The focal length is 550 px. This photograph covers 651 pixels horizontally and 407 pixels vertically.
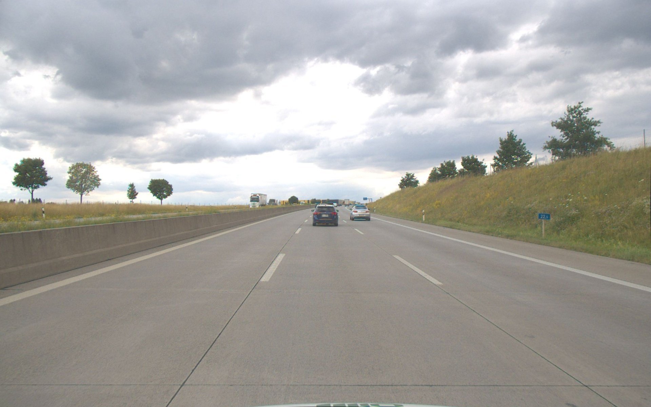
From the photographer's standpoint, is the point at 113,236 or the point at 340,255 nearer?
the point at 113,236

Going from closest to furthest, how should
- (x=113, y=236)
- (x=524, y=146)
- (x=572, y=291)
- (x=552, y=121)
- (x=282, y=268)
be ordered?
1. (x=572, y=291)
2. (x=282, y=268)
3. (x=113, y=236)
4. (x=552, y=121)
5. (x=524, y=146)

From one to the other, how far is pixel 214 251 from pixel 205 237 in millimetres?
7074

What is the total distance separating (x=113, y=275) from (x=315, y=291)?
4.61 meters

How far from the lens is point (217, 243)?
2100cm

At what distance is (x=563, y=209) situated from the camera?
96.2 feet

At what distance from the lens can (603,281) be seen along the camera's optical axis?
36.4 ft

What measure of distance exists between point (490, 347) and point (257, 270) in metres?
7.42

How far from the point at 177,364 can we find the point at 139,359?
16.1 inches

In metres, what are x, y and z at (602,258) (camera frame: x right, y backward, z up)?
(7.81, -15.73, -1.61)

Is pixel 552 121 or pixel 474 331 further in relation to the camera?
pixel 552 121

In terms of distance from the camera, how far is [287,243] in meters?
21.1

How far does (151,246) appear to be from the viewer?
18.1m

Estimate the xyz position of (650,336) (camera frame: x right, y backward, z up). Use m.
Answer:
(3.76, -6.44, -1.53)

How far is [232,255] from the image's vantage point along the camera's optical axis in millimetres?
16062

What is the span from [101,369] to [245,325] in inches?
84.7

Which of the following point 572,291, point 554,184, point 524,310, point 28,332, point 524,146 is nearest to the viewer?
point 28,332

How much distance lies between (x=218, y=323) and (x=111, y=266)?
23.0 ft

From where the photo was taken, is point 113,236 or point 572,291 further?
point 113,236

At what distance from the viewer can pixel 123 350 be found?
223 inches

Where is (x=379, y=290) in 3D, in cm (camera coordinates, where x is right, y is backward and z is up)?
(86, -964, -152)

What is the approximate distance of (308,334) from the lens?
21.0ft

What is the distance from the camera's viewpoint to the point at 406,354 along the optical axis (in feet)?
18.2
